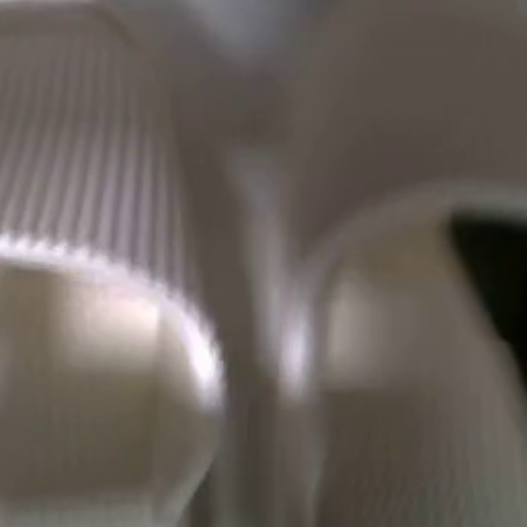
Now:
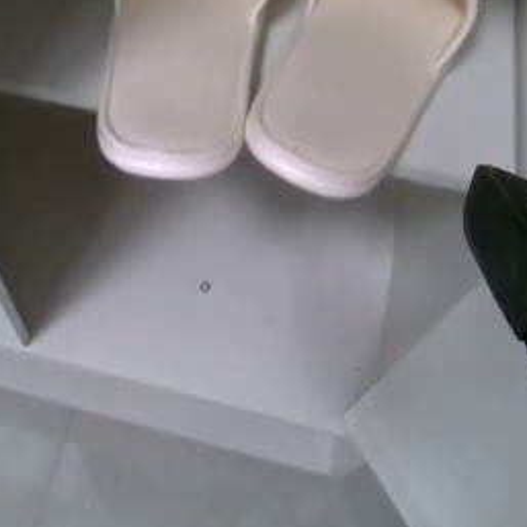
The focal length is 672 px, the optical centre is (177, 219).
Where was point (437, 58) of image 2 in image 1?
out of view
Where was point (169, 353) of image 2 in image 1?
out of view
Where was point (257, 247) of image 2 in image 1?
out of view
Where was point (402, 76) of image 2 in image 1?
out of view
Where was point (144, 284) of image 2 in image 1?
out of view
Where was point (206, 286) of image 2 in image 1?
out of view
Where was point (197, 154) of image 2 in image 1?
out of view
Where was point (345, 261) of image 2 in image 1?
out of view
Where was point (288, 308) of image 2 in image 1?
out of view
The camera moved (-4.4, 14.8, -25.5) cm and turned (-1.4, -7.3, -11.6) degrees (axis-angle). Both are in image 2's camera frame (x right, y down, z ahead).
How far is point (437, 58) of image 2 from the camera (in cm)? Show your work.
In image 1: out of view, so can't triangulate
Estimated depth ≈ 29.0 cm
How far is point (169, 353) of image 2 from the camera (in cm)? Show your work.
In image 1: out of view, so can't triangulate
Estimated depth ≈ 43.2 cm
